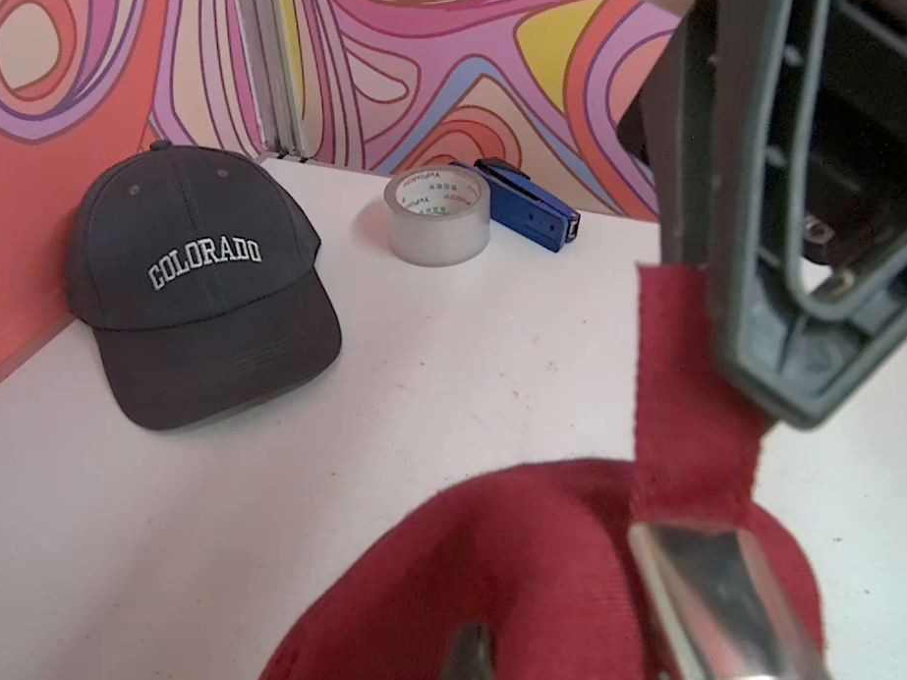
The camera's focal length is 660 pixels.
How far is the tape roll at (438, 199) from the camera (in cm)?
58.7
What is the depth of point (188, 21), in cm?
66.2
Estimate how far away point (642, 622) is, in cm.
7.6
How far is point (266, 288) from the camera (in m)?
0.506
